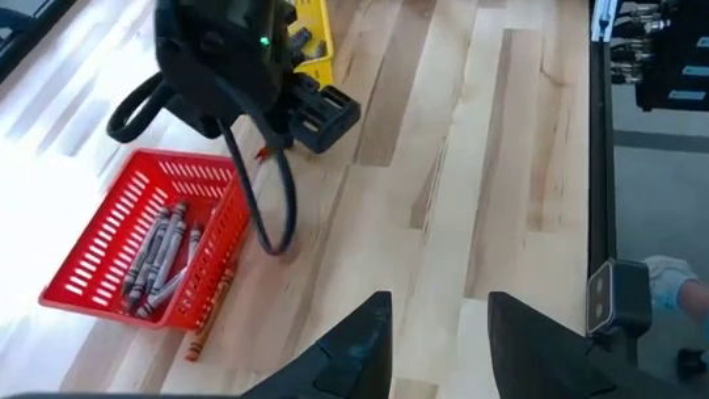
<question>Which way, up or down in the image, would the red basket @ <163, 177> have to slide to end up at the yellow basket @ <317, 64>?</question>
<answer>Up</answer>
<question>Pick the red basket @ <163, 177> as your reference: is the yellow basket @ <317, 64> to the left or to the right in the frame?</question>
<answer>Right</answer>
